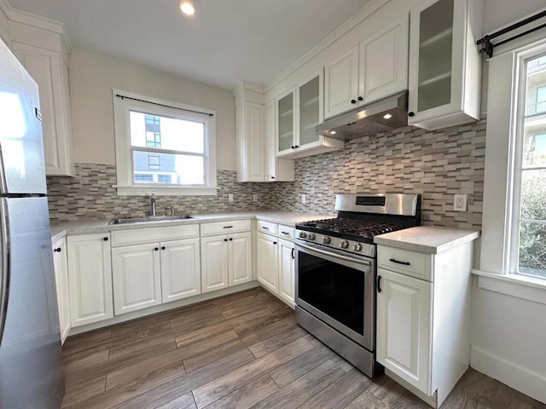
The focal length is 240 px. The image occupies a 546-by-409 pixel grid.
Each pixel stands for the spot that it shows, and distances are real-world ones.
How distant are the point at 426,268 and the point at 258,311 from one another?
163 cm

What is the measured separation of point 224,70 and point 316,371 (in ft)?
9.80

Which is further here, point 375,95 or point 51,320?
point 375,95

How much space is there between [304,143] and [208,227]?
1.35m

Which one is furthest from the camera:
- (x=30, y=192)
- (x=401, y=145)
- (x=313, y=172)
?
(x=313, y=172)

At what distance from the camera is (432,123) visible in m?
1.59

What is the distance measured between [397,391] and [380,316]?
1.42ft

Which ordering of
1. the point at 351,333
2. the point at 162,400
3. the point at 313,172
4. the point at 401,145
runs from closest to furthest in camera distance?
the point at 162,400 → the point at 351,333 → the point at 401,145 → the point at 313,172

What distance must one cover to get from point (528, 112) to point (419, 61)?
2.28ft

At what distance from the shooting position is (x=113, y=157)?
253 cm

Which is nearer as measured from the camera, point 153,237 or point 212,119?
point 153,237

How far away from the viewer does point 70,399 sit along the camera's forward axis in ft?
4.46

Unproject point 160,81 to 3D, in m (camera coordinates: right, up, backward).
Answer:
(-1.30, 1.43, -2.73)

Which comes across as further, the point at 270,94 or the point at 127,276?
the point at 270,94

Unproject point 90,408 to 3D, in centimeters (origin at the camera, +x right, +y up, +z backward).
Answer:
(-101, -113, -130)

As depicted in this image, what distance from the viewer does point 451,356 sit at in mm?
1394

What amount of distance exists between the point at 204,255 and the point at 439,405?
6.91 feet

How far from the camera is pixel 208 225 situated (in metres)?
2.48

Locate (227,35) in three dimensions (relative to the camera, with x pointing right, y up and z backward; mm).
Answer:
(-404, 1500, -2086)

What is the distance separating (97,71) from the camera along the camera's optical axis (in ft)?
7.86

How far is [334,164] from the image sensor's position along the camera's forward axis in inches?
101

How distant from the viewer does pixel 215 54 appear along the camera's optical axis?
237 cm

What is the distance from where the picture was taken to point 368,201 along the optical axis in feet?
6.98
